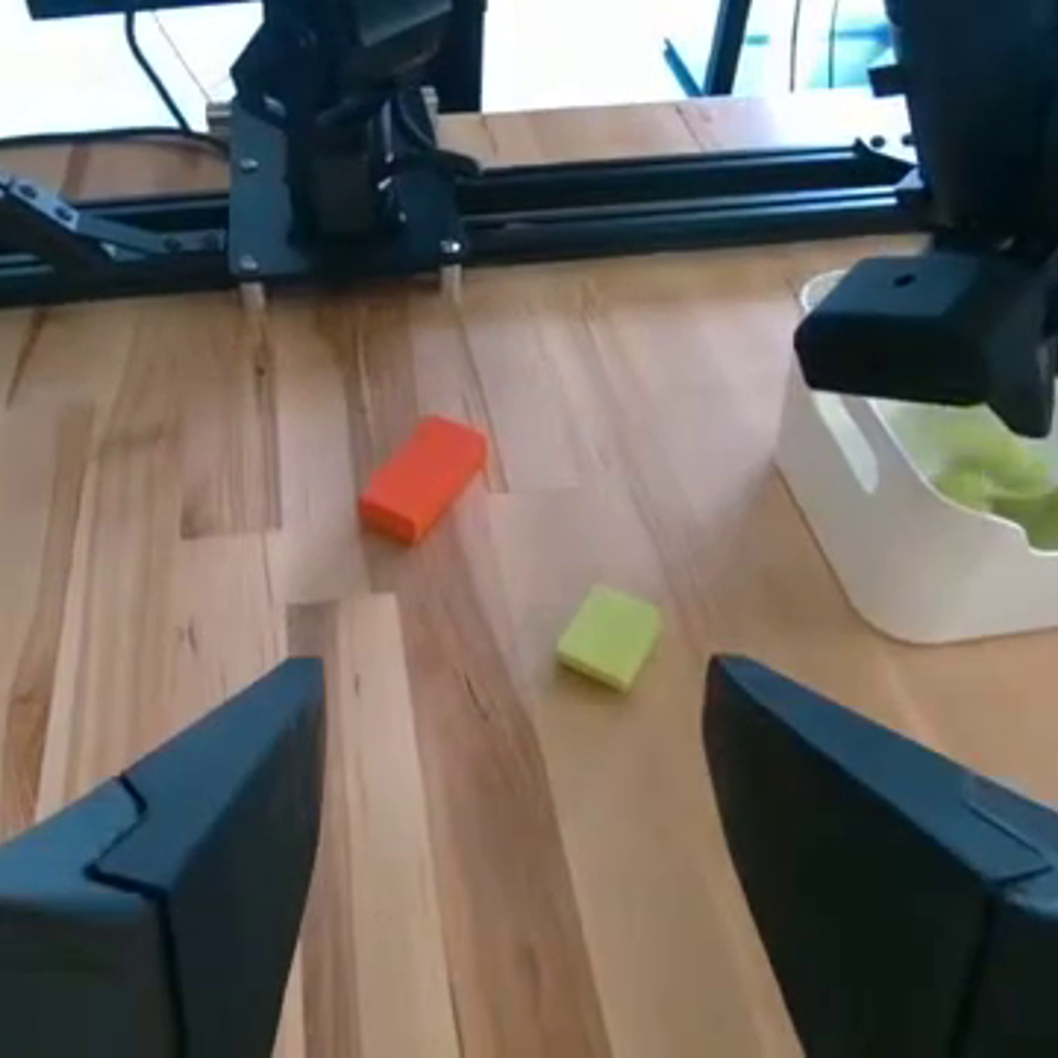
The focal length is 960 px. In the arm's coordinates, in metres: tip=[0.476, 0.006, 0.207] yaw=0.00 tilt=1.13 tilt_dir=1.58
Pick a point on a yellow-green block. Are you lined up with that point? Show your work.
Yellow-green block: at (609, 636)
Spot straight below the gripper: below the picture
Offset right in the picture: about 0.049 m
Offset up in the picture: about 0.157 m
Picture right, in the arm's axes = (cos(yaw), sin(yaw)) = (cos(0.00), sin(0.00)) = (1.000, 0.000)
Picture up, in the arm's axes = (-sin(yaw), cos(yaw)) = (0.000, 1.000)
Move = offset right * picture right + offset up * picture up = 0.049 * (1.000, 0.000) + 0.157 * (0.000, 1.000) = (0.049, 0.157) m
New position = tip + move = (0.476, 0.006) + (0.049, 0.157) = (0.525, 0.163) m
Distance to move = sqrt(0.049^2 + 0.157^2) = 0.164 m
Lined up (within 0.02 m)? 0.164 >= 0.02, so no
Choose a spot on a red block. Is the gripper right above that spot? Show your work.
Red block: at (424, 474)
Spot straight below the gripper: below the picture
Offset right in the picture: about -0.021 m
Offset up in the picture: about 0.244 m
Picture right, in the arm's axes = (cos(yaw), sin(yaw)) = (cos(0.00), sin(0.00)) = (1.000, 0.000)
Picture up, in the arm's axes = (-sin(yaw), cos(yaw)) = (0.000, 1.000)
Move = offset right * picture right + offset up * picture up = -0.021 * (1.000, 0.000) + 0.244 * (0.000, 1.000) = (-0.021, 0.244) m
New position = tip + move = (0.476, 0.006) + (-0.021, 0.244) = (0.455, 0.250) m
Distance to move = sqrt((-0.021)^2 + 0.244^2) = 0.245 m
Lined up (within 0.02 m)? 0.245 >= 0.02, so no
